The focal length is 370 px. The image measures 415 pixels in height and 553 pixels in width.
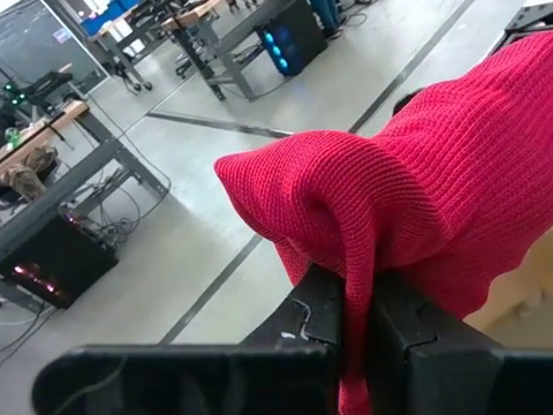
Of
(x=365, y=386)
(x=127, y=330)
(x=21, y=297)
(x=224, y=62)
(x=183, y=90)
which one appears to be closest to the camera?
(x=365, y=386)

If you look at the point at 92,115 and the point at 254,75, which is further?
the point at 254,75

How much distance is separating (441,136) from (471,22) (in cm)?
289.6

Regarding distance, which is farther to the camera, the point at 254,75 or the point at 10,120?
the point at 254,75

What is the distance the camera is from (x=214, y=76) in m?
3.54

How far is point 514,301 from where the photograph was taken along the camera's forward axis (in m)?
0.24

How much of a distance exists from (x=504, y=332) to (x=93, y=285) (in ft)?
9.00

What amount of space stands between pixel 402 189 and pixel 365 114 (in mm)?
2324

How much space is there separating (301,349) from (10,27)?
5.86m

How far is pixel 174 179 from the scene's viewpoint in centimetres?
309.7

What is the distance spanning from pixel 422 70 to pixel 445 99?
8.172 feet

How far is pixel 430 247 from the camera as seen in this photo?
0.09 metres

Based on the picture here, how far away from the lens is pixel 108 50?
197.68 inches

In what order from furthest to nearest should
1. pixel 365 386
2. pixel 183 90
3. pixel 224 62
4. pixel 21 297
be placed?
pixel 183 90, pixel 224 62, pixel 21 297, pixel 365 386

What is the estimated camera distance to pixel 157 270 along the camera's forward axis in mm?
2320

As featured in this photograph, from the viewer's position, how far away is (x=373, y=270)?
0.279 feet

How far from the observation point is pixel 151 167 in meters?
3.52

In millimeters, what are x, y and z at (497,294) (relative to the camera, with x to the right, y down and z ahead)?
(153, 60, 244)

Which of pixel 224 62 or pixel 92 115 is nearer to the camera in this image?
pixel 92 115

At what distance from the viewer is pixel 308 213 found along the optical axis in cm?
8.3

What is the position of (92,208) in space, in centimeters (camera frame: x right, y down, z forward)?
(-128.6, 0.5, 275.0)

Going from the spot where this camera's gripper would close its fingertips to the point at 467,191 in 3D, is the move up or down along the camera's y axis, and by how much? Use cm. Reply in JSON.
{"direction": "up", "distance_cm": 2.4}

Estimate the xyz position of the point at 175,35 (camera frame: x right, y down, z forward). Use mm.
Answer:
(-864, -1493, 3325)

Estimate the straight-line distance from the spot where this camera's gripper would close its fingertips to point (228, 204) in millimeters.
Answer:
2315

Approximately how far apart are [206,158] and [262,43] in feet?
3.57

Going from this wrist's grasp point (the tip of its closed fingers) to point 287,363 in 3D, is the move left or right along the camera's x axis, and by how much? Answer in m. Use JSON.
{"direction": "left", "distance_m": 0.019}

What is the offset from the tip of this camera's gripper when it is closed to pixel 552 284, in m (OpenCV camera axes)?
(0.158, 0.030, 0.115)
